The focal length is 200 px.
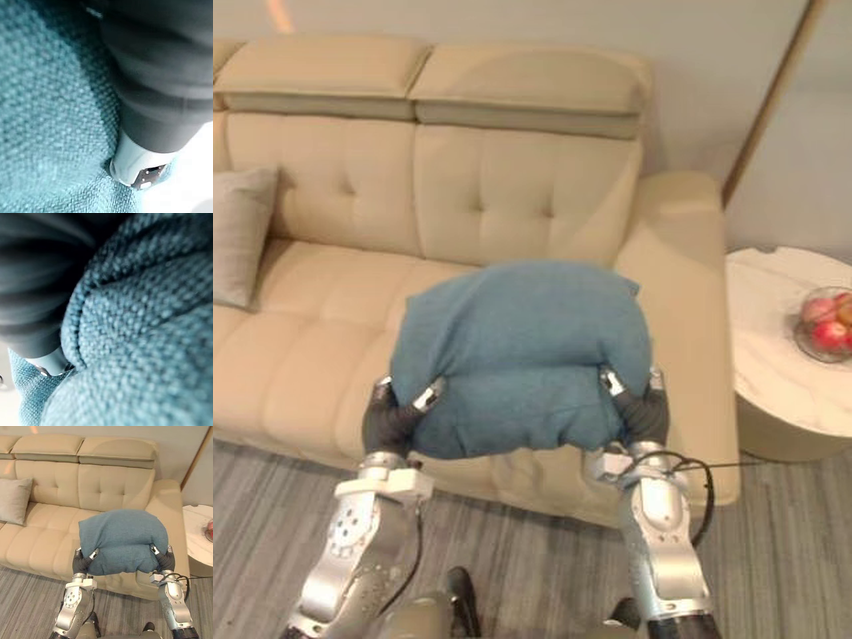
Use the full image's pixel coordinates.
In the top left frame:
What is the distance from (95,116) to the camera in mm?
87

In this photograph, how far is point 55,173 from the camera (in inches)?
3.42

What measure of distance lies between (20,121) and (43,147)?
1.5 cm

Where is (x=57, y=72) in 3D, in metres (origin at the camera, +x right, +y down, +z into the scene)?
(-0.020, -0.014, 0.085)

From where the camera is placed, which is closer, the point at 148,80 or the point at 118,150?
the point at 148,80

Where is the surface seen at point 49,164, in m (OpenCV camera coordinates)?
(-0.025, 0.025, 0.085)

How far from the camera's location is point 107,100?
8.1cm

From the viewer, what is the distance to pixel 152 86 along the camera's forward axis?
0.07m

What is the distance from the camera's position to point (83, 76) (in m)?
0.09

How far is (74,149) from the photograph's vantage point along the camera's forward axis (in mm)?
88

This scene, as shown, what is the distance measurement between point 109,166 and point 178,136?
0.04 m

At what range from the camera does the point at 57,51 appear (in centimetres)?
8.3

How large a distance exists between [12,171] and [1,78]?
0.124ft

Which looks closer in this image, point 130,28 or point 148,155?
point 130,28

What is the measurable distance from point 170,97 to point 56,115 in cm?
4.6

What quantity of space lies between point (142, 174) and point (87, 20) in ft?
0.22

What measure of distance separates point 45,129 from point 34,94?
0.048ft

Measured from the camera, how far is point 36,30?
7.3cm

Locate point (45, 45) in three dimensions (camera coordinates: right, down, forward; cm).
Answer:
(-2.3, -2.3, 8.0)

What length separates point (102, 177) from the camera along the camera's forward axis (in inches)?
3.92

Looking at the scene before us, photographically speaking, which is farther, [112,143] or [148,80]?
[112,143]
